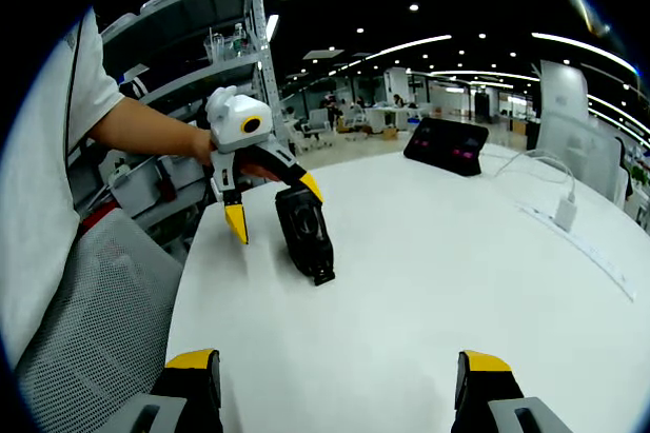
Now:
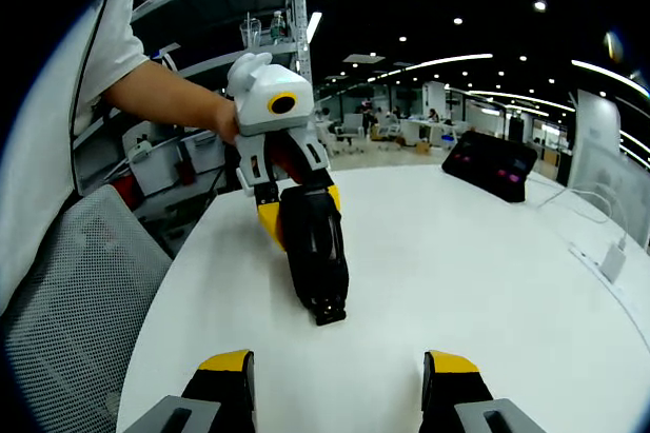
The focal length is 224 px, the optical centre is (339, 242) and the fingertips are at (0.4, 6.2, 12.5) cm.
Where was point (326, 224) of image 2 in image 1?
[311, 212]
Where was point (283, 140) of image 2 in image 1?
[255, 152]
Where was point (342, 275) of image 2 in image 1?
[328, 249]
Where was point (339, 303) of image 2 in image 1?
[329, 267]
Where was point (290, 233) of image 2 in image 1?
[286, 223]
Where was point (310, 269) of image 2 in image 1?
[305, 246]
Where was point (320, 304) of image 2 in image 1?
[315, 270]
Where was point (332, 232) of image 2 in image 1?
[317, 217]
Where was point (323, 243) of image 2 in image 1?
[312, 226]
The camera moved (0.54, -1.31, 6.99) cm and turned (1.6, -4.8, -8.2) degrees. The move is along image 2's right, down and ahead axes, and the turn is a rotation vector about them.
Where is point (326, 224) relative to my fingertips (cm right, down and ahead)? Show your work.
Match in image 1: (311, 212)
Lens distortion: small
With the camera's turn undone = (311, 212) rotated by (-1.6, 4.8, 8.2) degrees = (334, 216)
Shift in x = 334 - 326 = 8 px, too small to triangulate
Depth by eye ≈ 17.2 cm
Right of the camera = (x - centre x) · depth / focal length = (326 - 339) · 17.2 / 224 = -1.0 cm
Down from the camera = (y - centre y) · depth / focal length = (224 - 242) · 17.2 / 224 = -1.4 cm
From the fingertips = (right, down, depth) - fingertips = (-1.0, -1.4, 17.2) - (0.4, 6.2, 12.5) = (-1.4, -7.6, 4.7) cm
If I closed now, would that point be between the fingertips? no
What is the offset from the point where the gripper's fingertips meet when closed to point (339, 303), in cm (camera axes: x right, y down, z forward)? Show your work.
Match in image 1: (329, 267)
Lens distortion: small
With the camera's turn undone = (329, 267) rotated by (-1.6, 4.8, 8.2) degrees = (344, 273)
Shift in y = 273 - 303 = -30 px
Pixels from centre = 273 - 242 = 31 px
Depth = (focal length · move down - pixels from centre · move ahead) / shift = (224 · (-1.31) - 31 · 6.99) / (-30) = (-293.44 - 216.69) / (-30) = -510.13 / (-30) = 17.0 cm
Right of the camera ≈ 0.0 cm
Down from the camera ≈ 4.8 cm
From the fingertips = (right, down, depth) - fingertips = (0.0, 4.8, 17.0) - (0.4, 6.2, 12.5) = (-0.4, -1.4, 4.5) cm
If I closed now, would that point be between the fingertips? no
